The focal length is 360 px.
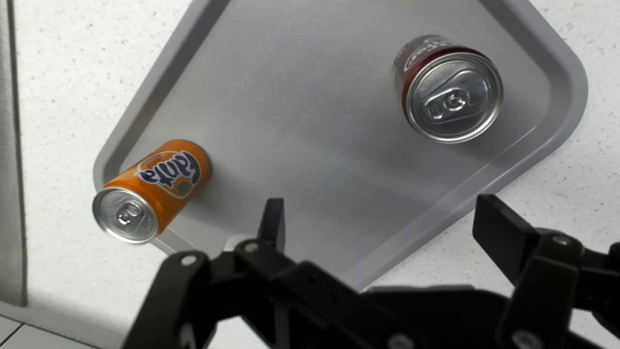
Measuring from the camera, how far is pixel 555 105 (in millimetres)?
294

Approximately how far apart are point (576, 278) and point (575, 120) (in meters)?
0.26

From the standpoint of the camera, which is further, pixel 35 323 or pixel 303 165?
pixel 35 323

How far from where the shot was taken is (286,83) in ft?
1.09

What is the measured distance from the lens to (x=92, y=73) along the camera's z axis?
0.35 meters

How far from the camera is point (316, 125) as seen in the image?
1.124ft

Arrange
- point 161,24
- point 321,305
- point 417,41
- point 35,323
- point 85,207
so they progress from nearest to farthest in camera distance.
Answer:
point 321,305
point 417,41
point 161,24
point 85,207
point 35,323

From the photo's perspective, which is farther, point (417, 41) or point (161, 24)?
point (161, 24)

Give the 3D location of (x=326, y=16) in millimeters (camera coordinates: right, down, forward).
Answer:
(12, -135, 304)

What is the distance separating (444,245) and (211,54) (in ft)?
0.98

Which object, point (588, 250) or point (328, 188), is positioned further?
point (328, 188)

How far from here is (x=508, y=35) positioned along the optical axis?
0.29 meters

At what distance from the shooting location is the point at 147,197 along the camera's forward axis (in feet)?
0.90

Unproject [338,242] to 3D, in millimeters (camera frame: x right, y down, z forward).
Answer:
(29, 74, 392)

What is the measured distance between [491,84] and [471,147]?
135 millimetres

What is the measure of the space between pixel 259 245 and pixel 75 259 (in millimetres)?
455

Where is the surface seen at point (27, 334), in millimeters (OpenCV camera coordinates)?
(-418, 234, 522)

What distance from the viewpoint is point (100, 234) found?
1.423ft

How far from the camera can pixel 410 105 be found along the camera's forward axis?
209mm

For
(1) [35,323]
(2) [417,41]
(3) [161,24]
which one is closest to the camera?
(2) [417,41]

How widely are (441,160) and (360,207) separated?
9.3 cm

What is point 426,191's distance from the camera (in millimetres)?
348

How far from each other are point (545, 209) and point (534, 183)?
30mm
